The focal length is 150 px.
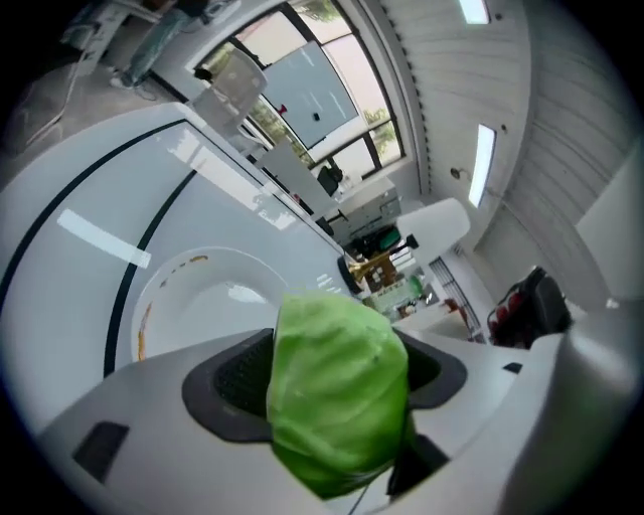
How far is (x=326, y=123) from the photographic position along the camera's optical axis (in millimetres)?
1871

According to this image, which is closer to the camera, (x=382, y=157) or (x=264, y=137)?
(x=264, y=137)

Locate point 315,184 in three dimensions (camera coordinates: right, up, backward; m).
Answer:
(-0.035, 0.303, -0.599)

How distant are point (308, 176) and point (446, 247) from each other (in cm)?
53.5

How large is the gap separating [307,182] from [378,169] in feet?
10.694

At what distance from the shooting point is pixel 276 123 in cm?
193.0

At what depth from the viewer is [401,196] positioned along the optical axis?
344.4 cm

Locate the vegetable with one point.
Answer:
(337, 397)

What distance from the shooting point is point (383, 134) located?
2427 mm

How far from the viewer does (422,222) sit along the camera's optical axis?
363mm

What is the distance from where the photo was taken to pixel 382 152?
8.975ft

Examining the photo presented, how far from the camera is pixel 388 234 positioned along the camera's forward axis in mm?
3885

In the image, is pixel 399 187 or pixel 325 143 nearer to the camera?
pixel 325 143

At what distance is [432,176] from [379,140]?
154.5cm

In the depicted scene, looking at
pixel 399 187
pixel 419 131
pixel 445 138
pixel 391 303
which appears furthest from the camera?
pixel 399 187

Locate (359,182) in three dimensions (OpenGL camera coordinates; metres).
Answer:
(0.813, 1.700, -3.216)

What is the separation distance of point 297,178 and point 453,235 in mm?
562

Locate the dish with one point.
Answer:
(190, 291)

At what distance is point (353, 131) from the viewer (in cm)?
233.8
